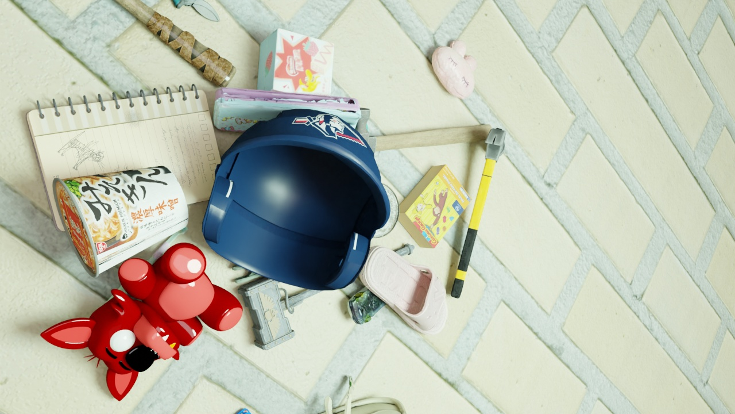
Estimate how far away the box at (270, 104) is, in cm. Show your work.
Edge pixels: (213, 110), (361, 110)
Real span ≈ 21.9 cm
Span in pixels = 361 − 213 = 148 px
Focal length ≈ 530 px
Distance = focal length × real span / span in pixels = 530 × 21.9 / 148 = 78.4 cm
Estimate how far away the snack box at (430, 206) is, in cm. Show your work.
Edge pixels: (456, 178), (409, 234)
Real span ≈ 13.3 cm
Span in pixels = √((456 − 409)² + (234 − 178)²) = 73 px
Distance = focal length × real span / span in pixels = 530 × 13.3 / 73 = 96.6 cm
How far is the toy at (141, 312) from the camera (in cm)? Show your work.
Edge pixels: (58, 347), (195, 245)
Real span ≈ 22.0 cm
Span in pixels = √((195 − 58)² + (347 − 245)²) = 171 px
Distance = focal length × real span / span in pixels = 530 × 22.0 / 171 = 68.2 cm
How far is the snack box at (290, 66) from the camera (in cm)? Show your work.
Edge pixels: (258, 61), (333, 61)
Real span ≈ 11.4 cm
Span in pixels = 333 − 258 = 75 px
Distance = focal length × real span / span in pixels = 530 × 11.4 / 75 = 80.6 cm
